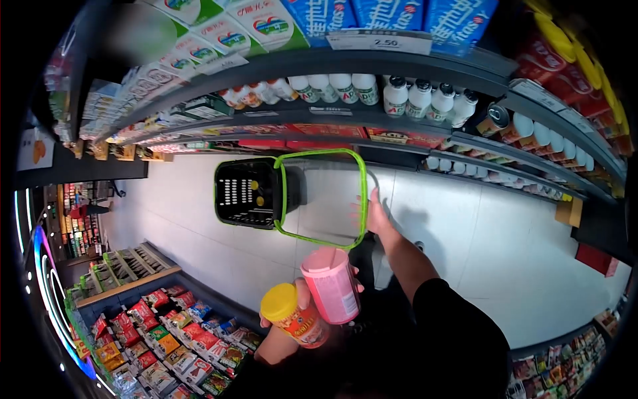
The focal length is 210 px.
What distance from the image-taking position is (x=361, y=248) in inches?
39.16

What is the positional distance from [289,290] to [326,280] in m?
0.063

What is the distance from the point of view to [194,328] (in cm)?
119.9

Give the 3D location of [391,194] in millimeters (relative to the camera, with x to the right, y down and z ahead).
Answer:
(377, -52, 1188)

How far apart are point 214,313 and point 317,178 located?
1.495m

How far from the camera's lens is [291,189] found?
120.4 cm

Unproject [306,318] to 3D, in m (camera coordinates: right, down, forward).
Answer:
(-0.031, 0.162, 0.255)

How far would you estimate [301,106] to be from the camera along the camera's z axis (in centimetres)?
51.1

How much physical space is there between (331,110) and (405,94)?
0.181m

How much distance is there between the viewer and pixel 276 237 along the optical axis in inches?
55.78

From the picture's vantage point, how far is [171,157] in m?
1.697

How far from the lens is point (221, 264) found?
155.4 centimetres

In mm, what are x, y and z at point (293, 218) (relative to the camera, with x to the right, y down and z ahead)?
(-239, 101, 1374)

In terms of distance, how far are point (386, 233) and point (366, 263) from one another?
1.149 ft

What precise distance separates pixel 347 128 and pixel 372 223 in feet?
1.037

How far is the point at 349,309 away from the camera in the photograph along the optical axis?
0.258m

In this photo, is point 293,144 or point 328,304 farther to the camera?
point 293,144

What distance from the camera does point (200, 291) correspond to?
1.656 metres

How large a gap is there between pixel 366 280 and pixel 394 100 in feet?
2.085
